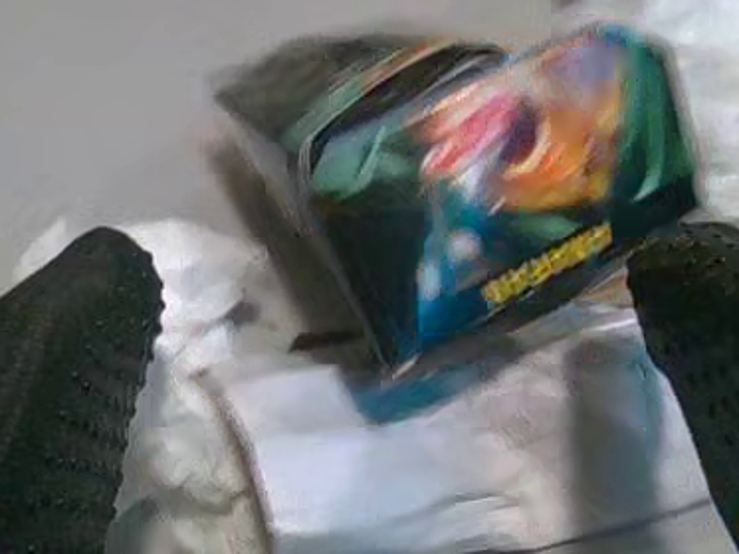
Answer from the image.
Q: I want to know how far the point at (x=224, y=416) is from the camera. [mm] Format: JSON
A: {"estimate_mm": 118}
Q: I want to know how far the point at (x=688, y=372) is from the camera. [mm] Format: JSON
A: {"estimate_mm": 95}
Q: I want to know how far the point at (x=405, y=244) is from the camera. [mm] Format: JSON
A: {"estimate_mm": 109}
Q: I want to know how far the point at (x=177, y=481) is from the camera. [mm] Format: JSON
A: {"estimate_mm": 120}
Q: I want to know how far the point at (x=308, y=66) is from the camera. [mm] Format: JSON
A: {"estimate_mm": 152}
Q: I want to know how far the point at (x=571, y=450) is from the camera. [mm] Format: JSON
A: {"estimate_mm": 122}
